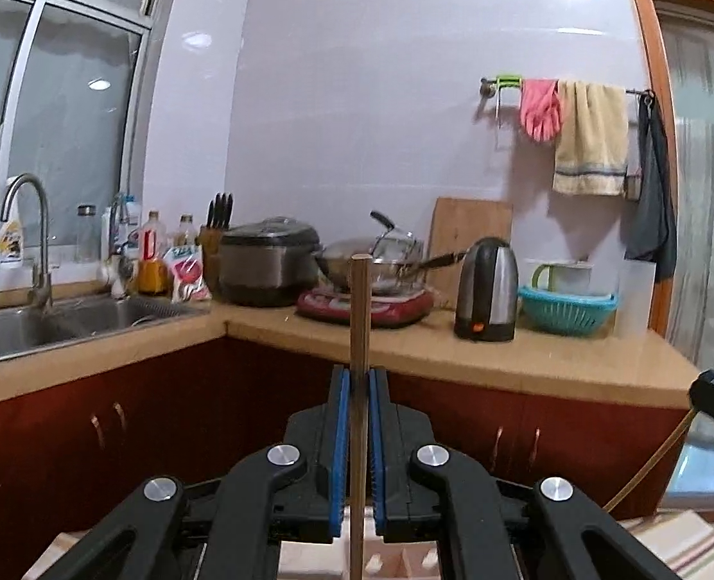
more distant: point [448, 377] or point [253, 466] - Point [448, 377]
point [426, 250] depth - 131.7 centimeters
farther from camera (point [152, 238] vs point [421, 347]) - Point [152, 238]
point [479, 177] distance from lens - 122.6 centimeters
